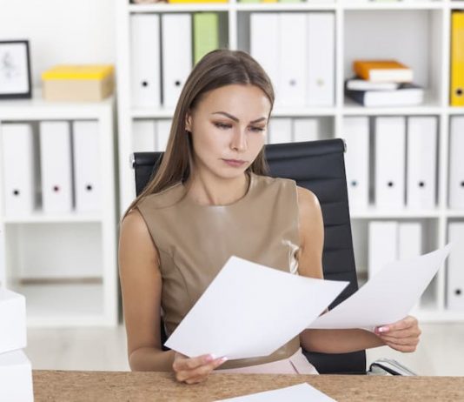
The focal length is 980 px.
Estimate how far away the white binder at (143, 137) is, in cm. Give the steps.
Edges: (143, 119), (143, 151)
Real size ~ 11.8 cm
Size in pixels = 151 - 119 = 32 px
Distance from the camera = focal length * real size / size in pixels = 980 * 11.8 / 32 = 361.4 cm
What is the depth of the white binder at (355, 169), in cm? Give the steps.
Edges: (354, 116), (354, 210)
Real size ~ 34.7 cm
Size in pixels = 210 - 116 = 94 px
Distance from the camera = focal length * real size / size in pixels = 980 * 34.7 / 94 = 361.8 cm
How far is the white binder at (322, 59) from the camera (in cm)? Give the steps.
Edges: (321, 12), (320, 106)
Real size ~ 33.7 cm
Size in pixels = sqrt((321 - 320)**2 + (106 - 12)**2) = 94 px
Distance from the camera = focal length * real size / size in pixels = 980 * 33.7 / 94 = 351.3 cm
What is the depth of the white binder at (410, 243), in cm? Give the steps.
Edges: (410, 222), (409, 257)
Real size ~ 13.3 cm
Size in pixels = sqrt((410 - 409)**2 + (257 - 222)**2) = 35 px
Distance from the camera = focal length * real size / size in pixels = 980 * 13.3 / 35 = 372.4 cm
